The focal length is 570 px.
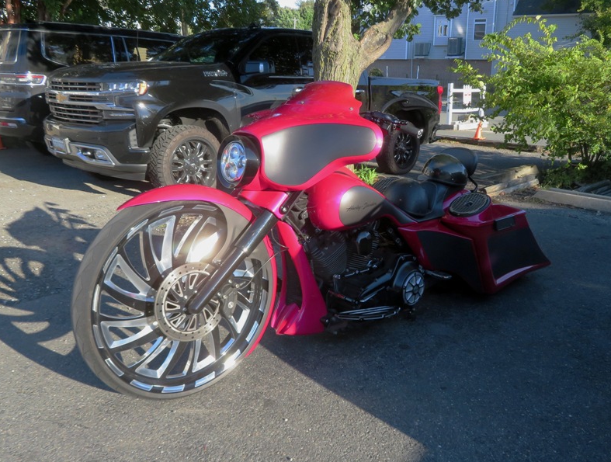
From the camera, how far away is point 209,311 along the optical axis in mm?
3047

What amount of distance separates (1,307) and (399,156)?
19.7ft

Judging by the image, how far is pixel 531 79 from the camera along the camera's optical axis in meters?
7.47

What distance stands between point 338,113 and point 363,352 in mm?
1452

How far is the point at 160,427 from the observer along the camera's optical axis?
2.80 metres

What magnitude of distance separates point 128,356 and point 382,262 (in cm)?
165

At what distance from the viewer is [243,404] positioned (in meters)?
2.99

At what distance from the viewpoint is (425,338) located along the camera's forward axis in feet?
12.1

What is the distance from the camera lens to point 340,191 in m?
3.21

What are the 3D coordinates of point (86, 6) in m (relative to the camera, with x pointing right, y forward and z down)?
(-5.80, 15.19, -5.94)

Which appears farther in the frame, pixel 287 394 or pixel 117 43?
pixel 117 43

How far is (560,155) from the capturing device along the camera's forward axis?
24.7 ft

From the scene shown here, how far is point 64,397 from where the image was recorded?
3037 mm

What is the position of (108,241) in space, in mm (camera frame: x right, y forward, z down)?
(-904, 2631, 46)

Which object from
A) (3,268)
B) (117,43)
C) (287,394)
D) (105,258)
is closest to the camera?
(105,258)

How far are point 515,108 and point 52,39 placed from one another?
22.6 feet

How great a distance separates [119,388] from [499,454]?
1804mm

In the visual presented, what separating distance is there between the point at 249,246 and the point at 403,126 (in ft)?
4.09

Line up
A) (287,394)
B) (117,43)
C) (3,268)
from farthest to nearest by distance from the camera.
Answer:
(117,43) > (3,268) > (287,394)

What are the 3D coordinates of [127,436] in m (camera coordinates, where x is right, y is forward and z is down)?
(-0.84, 2.72, 0.97)

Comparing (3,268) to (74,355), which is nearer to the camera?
(74,355)

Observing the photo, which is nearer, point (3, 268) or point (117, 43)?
point (3, 268)

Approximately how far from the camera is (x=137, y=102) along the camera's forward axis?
641 cm
